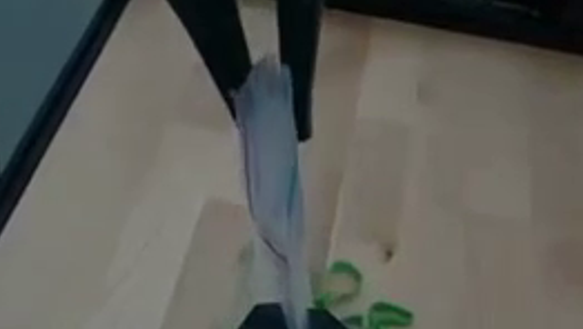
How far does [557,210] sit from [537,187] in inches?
0.84

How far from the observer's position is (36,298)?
415 mm

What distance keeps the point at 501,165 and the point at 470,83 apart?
0.279ft

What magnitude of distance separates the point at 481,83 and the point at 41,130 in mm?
337

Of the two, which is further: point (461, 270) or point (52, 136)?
point (52, 136)

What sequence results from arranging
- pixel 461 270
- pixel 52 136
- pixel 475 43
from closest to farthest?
1. pixel 461 270
2. pixel 52 136
3. pixel 475 43

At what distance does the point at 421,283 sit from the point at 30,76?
1.257 meters

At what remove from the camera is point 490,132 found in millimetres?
551

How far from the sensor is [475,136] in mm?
546

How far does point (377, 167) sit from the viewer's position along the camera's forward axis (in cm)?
51.6

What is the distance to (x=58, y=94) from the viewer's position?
53.3cm

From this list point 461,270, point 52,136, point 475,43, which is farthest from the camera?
point 475,43

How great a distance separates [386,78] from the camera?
580mm

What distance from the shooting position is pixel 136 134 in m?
0.513

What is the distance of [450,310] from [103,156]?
251 millimetres

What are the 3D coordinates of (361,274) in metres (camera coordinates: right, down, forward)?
(0.042, 0.069, 0.454)

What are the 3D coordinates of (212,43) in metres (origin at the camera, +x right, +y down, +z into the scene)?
(-0.023, -0.035, 0.212)

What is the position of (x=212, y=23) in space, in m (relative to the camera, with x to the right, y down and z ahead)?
(-0.023, -0.040, 0.210)

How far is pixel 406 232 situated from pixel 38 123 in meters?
0.269

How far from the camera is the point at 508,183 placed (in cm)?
51.9

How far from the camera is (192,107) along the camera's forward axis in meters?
0.537
